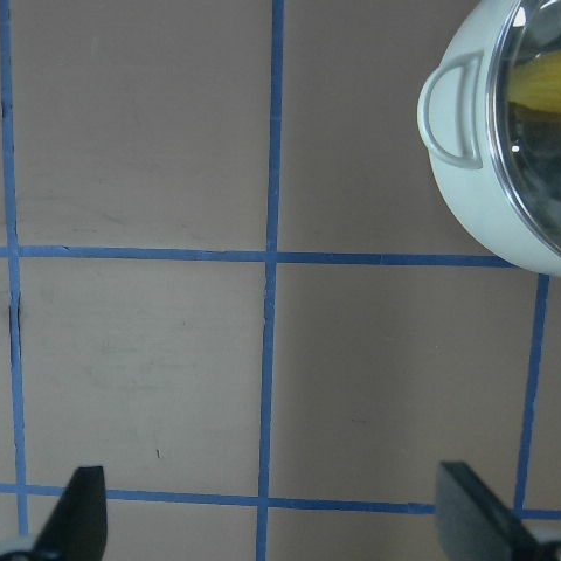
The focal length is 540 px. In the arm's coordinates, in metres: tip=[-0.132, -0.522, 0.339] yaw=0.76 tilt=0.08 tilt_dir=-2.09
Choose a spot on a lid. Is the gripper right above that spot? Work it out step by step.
Lid: at (541, 108)
Going straight down, the gripper lands at: (265, 297)
Offset right in the picture ~ 0.200 m
Offset up in the picture ~ 0.151 m
Picture right, in the arm's axes = (cos(yaw), sin(yaw)) = (cos(0.76), sin(0.76)) = (0.725, 0.689)
Picture up, in the arm's axes = (-sin(yaw), cos(yaw)) = (-0.689, 0.725)
Move = offset right * picture right + offset up * picture up = 0.200 * (0.725, 0.689) + 0.151 * (-0.689, 0.725) = (0.041, 0.247) m
New position = tip + move = (-0.132, -0.522) + (0.041, 0.247) = (-0.091, -0.275) m
Distance to move = sqrt(0.041**2 + 0.247**2) = 0.250 m
Lined up (within 0.02 m)? 0.250 >= 0.02, so no
